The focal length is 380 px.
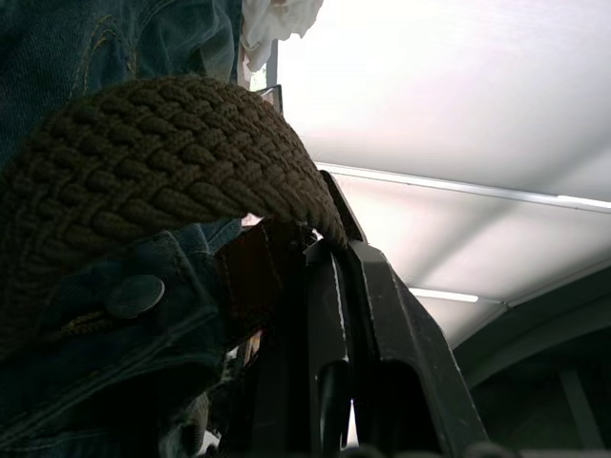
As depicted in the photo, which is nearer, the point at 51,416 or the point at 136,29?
the point at 51,416

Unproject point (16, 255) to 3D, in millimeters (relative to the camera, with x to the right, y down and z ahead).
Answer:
(-50, 5, 65)

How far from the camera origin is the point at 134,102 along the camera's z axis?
0.07m

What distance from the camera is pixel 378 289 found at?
7.0cm

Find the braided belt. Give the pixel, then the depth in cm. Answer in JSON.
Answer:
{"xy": [162, 143], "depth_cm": 6.3}

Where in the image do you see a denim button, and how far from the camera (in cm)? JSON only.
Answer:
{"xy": [134, 297], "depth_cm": 9.5}

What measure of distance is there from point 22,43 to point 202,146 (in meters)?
0.10

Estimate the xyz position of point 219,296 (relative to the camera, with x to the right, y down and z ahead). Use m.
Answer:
(-0.026, 0.021, 0.116)

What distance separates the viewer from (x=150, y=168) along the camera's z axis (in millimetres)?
62

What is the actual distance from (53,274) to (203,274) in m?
0.06

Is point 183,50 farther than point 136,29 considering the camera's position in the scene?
Yes

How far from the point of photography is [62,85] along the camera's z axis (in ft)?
0.43

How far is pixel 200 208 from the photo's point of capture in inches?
2.48

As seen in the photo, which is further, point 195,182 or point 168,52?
point 168,52

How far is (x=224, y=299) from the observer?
0.12m

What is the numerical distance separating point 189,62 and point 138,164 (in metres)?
0.24

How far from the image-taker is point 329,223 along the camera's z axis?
7.8cm

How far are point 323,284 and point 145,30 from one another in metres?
0.19

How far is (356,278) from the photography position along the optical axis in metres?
0.07
